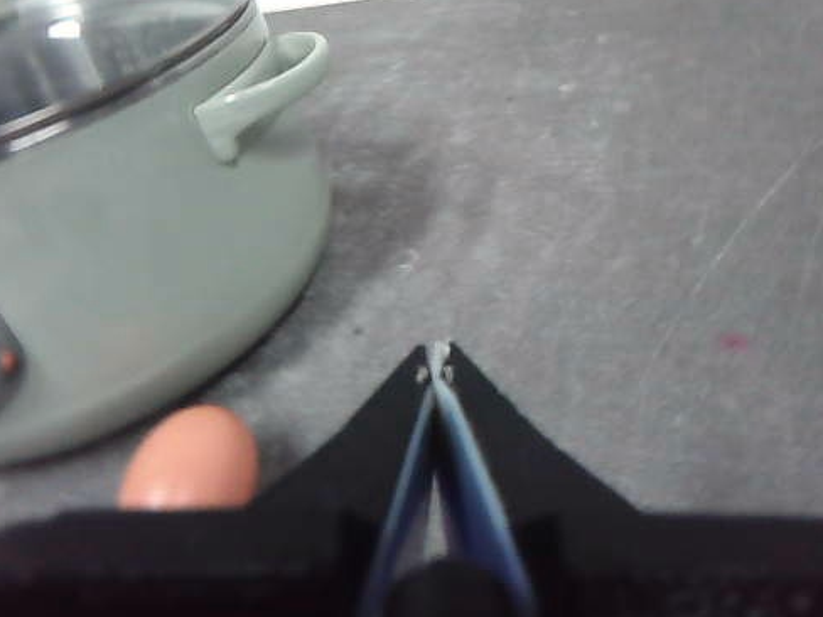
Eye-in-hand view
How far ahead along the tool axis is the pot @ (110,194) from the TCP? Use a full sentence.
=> Along where the gripper points, the separation between its tips and the pot @ (110,194) is 136 mm.
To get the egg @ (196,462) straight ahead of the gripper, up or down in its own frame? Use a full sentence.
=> In the gripper's own frame, the vertical direction toward the egg @ (196,462) is down.
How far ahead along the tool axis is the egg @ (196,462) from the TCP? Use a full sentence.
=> Along where the gripper points, the separation between its tips and the egg @ (196,462) is 91 mm.
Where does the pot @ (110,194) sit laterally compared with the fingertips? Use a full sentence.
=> The lateral shift required before the jaws line up with the pot @ (110,194) is 113 mm to the left.
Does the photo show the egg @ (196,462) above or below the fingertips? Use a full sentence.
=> In the photo, the egg @ (196,462) is below the fingertips.
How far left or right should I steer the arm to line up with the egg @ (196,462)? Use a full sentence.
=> For the fingers to line up with the egg @ (196,462), the hand should shift 79 mm to the left.
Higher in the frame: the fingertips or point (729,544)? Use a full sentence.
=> The fingertips are higher in the frame.
